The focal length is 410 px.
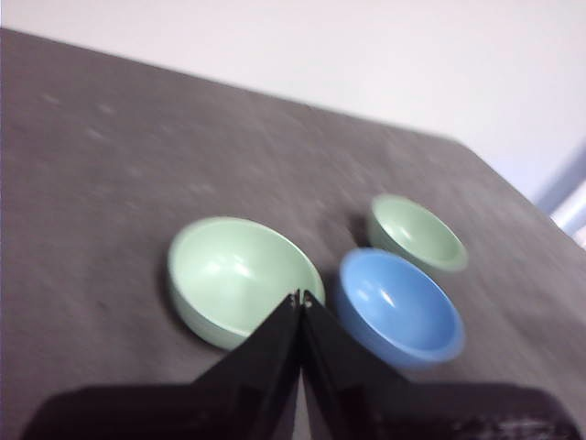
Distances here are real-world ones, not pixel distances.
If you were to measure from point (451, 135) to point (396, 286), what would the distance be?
812 millimetres

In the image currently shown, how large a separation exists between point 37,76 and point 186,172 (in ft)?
0.804

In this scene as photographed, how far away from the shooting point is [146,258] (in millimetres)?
401

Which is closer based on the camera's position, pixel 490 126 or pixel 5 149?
pixel 5 149

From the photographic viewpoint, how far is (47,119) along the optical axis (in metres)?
0.498

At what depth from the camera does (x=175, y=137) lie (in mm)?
591

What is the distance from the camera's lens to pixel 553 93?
119.7cm

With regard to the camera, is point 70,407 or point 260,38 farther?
point 260,38

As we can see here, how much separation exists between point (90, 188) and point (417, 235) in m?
0.442

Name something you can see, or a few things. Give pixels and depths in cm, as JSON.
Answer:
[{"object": "pale green bowl", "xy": [239, 277], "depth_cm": 42.1}, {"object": "blue bowl", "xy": [400, 307], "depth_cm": 48.5}]

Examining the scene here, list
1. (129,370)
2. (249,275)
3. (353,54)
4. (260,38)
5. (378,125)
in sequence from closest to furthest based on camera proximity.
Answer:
1. (129,370)
2. (249,275)
3. (260,38)
4. (353,54)
5. (378,125)

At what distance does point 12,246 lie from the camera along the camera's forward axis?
349 millimetres

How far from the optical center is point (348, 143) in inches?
33.94

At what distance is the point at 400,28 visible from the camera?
34.92 inches

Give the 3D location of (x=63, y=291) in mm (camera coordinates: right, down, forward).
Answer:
(-191, 57, 338)

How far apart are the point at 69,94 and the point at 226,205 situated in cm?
26.5

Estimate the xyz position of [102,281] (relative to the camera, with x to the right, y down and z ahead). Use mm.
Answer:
(-170, 53, 360)

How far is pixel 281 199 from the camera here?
1.917ft
